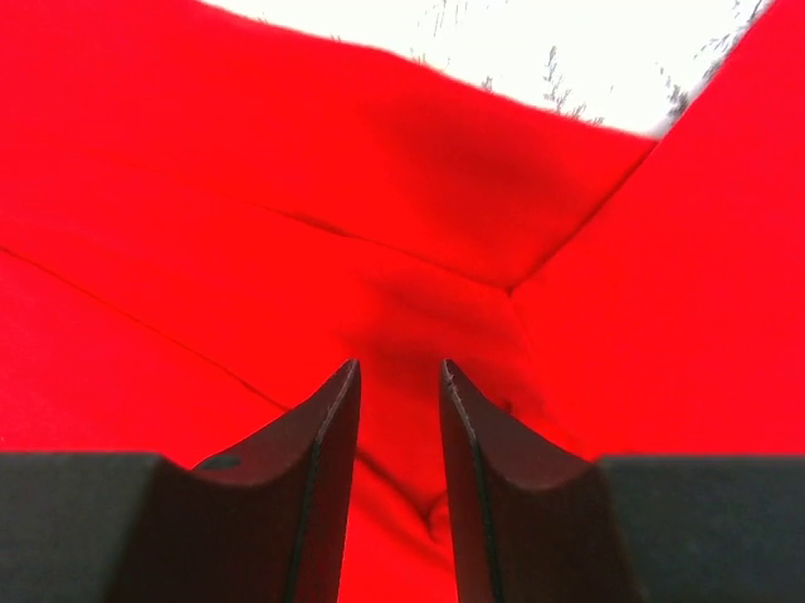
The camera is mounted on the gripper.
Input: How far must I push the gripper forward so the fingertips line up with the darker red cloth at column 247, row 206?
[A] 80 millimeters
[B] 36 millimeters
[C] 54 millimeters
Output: C
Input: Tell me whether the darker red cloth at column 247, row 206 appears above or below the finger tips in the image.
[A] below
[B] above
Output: B
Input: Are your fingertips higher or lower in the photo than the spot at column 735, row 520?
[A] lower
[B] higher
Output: B
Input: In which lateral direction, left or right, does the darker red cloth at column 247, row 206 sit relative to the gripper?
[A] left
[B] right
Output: A
